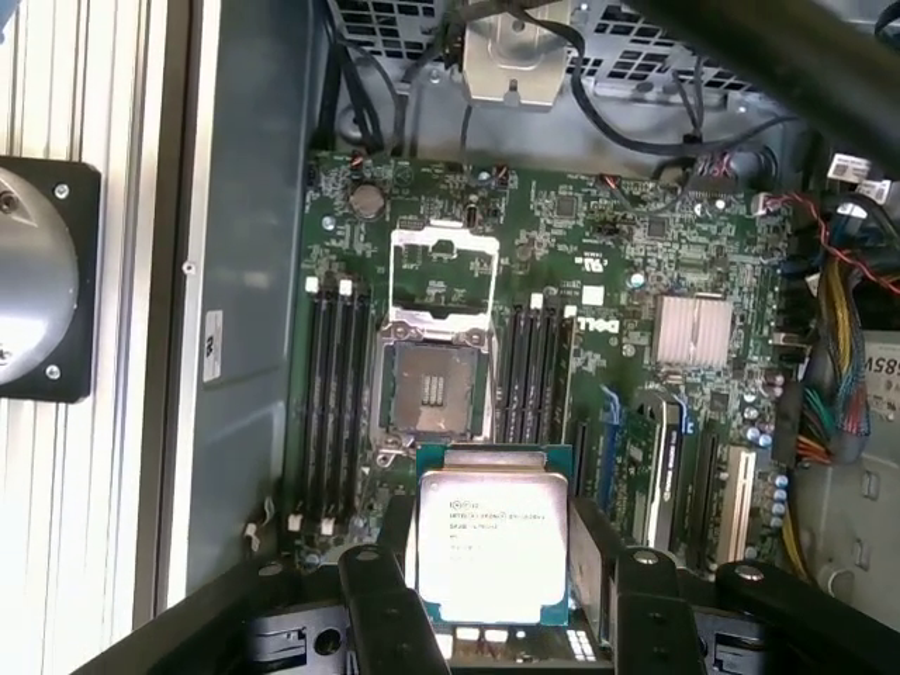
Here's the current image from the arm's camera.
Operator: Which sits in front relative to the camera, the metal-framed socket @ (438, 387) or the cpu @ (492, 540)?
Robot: The cpu.
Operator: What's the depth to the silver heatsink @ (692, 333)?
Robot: 34.0 centimeters.
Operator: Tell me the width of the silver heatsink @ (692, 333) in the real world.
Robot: 4.8 centimeters.
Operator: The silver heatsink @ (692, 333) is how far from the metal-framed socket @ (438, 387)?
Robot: 16.0 centimeters.
